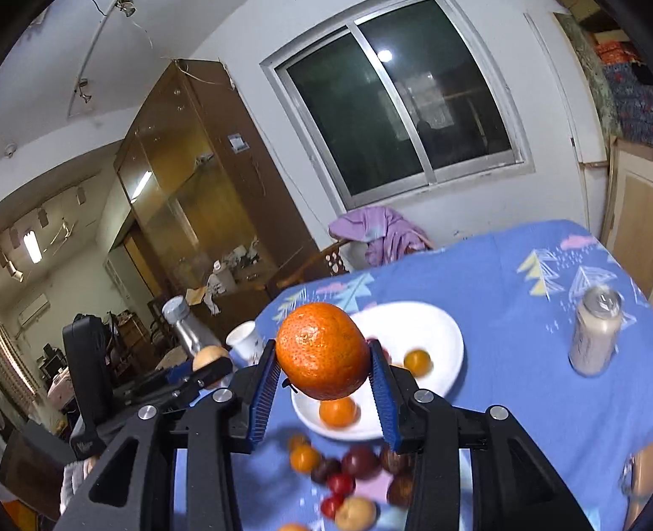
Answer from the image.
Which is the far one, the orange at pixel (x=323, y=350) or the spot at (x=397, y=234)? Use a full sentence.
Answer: Comparing how far the orange at pixel (x=323, y=350) and the spot at (x=397, y=234) are from the camera, the farther is the spot at (x=397, y=234).
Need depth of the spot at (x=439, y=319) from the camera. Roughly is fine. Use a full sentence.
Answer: The spot at (x=439, y=319) is at a depth of 358 millimetres.
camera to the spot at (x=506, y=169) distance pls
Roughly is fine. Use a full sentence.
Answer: The distance between the lens and the spot at (x=506, y=169) is 1039 millimetres.
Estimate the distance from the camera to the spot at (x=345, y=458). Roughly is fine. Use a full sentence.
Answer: The spot at (x=345, y=458) is at a depth of 218 millimetres.
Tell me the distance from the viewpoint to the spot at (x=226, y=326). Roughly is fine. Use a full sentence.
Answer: The range from the camera to the spot at (x=226, y=326) is 1526 millimetres.
